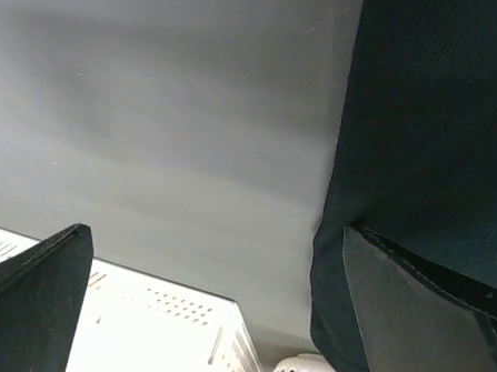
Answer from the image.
Which vertical edge of the frame is not the closest one to the white basket seen at (165, 364), right or left?
A: left B: right
Answer: B
The white basket seen at (165, 364) gets reached by a sideways scan starting at the image centre if the scan goes which way, left or right?
A: left B: right
Answer: A
